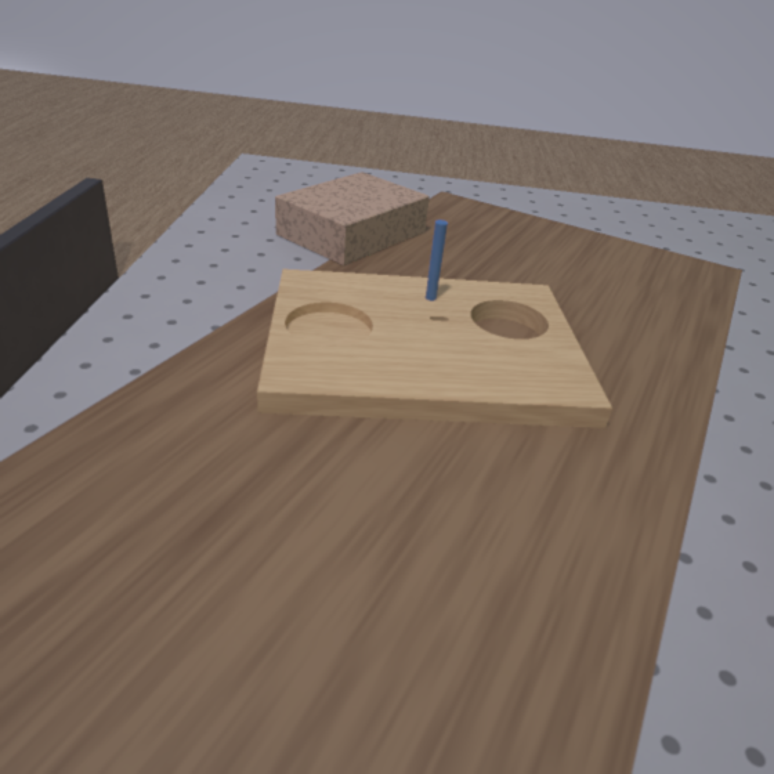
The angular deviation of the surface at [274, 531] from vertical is 90°.
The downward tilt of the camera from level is 35°.
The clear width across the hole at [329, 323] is 0.043 m.
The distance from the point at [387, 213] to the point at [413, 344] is 0.135 m.
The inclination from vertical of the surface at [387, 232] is 0°.
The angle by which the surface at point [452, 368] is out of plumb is 90°.
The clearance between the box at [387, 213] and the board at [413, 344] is 0.032 m.
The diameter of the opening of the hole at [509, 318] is 0.041 m.
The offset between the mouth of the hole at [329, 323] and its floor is 0.006 m.
